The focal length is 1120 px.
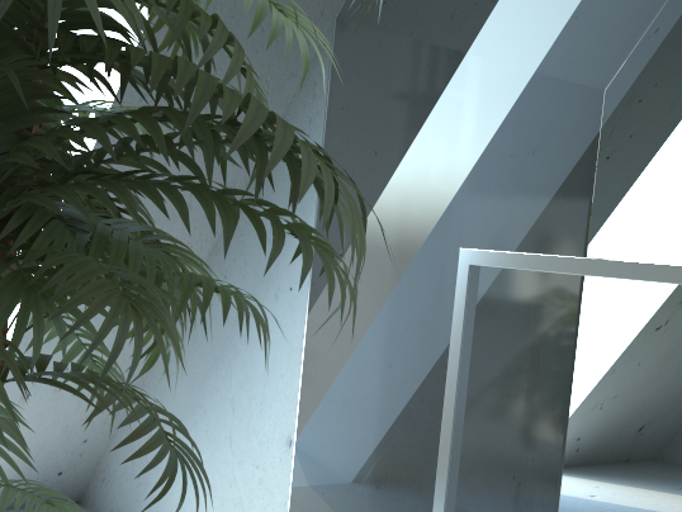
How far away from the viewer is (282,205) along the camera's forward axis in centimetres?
270

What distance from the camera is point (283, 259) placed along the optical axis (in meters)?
2.68

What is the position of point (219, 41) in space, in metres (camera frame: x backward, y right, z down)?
(-1.09, -0.12, -0.20)

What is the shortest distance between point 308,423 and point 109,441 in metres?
0.92

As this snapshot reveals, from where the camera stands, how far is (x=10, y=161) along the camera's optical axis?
1003 millimetres

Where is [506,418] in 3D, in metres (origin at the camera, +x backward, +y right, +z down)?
(-2.12, 0.31, 0.31)

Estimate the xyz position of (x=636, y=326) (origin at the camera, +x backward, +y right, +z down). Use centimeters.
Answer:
(-192, 50, 12)

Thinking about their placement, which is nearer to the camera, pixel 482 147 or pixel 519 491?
pixel 519 491

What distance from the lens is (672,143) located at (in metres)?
1.89

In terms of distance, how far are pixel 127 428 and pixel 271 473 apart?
692 millimetres

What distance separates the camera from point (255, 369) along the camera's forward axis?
2736mm

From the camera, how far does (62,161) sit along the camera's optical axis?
987 millimetres

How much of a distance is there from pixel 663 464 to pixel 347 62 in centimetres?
117

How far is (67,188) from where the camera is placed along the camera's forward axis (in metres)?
1.02

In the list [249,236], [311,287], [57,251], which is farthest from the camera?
[249,236]

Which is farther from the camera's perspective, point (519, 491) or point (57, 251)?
point (519, 491)

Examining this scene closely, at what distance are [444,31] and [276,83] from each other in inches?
19.1

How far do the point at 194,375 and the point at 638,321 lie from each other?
54.0 inches

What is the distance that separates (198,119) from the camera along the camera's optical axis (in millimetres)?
1014

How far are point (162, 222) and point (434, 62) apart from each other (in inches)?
32.4

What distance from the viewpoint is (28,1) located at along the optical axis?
1.05 m

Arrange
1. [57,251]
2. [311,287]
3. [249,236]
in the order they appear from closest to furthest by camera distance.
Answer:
[57,251] → [311,287] → [249,236]
